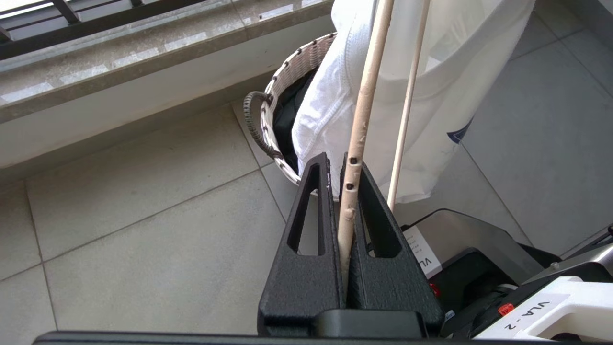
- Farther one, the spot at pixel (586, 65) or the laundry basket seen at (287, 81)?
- The spot at pixel (586, 65) is farther.
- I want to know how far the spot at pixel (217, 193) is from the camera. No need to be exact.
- The spot at pixel (217, 193) sits about 87 cm away.
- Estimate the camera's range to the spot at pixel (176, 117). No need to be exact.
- It's 90 cm away.
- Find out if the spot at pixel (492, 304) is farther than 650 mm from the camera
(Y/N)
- N
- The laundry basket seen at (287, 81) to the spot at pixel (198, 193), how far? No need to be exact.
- About 42 cm.
